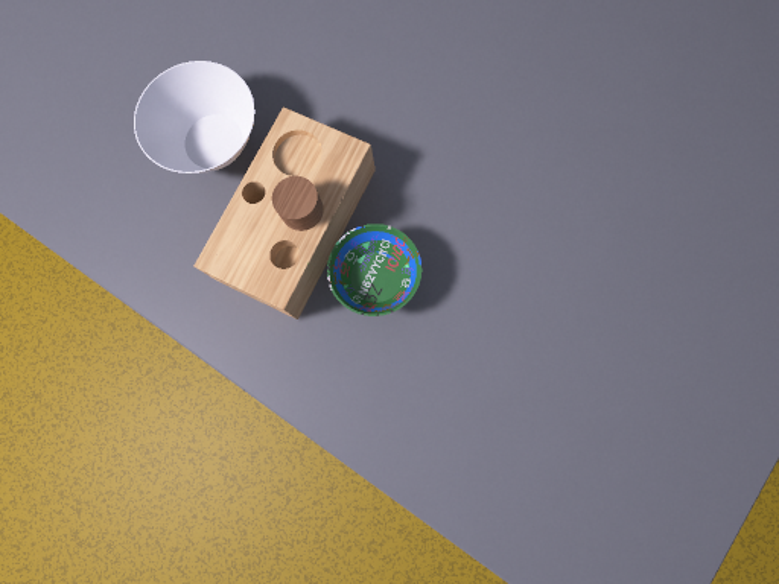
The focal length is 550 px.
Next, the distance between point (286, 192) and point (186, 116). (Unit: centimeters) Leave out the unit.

18.5

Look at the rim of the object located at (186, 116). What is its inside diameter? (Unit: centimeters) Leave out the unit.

11.3

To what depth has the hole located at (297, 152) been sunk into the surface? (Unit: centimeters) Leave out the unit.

0.9

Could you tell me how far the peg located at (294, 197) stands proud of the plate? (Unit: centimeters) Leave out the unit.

3.1

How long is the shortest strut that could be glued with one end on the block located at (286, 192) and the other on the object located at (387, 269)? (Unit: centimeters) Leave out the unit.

0.9

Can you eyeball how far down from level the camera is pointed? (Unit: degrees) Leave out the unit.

78

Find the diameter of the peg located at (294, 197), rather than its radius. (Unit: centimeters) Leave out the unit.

3.9

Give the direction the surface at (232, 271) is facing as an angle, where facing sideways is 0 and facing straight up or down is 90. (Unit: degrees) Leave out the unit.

90

